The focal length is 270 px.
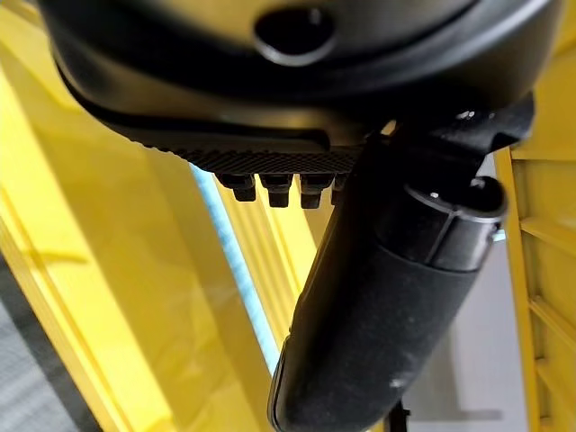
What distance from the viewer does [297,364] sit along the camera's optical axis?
0.317ft

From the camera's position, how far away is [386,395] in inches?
3.61

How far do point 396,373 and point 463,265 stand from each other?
1.65 inches

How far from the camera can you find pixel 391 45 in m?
0.045

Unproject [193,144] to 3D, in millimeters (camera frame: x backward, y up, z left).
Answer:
(-68, 20, 26)

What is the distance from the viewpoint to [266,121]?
0.057m

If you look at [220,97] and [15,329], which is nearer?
[220,97]

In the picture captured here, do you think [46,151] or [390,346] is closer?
[390,346]

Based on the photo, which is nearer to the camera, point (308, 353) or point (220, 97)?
point (220, 97)

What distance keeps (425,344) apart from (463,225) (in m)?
0.039

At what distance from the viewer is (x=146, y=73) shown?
4.7 centimetres

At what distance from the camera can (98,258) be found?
19.15 inches

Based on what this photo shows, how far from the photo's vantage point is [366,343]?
0.271ft

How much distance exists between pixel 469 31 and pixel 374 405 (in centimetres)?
10.6

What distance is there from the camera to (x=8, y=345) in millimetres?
498

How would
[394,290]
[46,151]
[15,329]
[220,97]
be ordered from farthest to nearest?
[15,329]
[46,151]
[394,290]
[220,97]

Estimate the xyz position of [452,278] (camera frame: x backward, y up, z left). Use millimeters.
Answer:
(-71, -13, -39)

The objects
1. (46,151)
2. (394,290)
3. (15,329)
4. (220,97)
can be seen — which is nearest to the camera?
(220,97)

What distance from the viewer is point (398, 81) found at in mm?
50

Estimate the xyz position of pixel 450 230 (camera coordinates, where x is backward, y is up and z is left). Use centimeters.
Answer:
(-6.5, -0.1, -3.6)

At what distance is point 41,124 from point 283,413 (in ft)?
1.931

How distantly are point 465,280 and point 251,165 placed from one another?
0.068 m
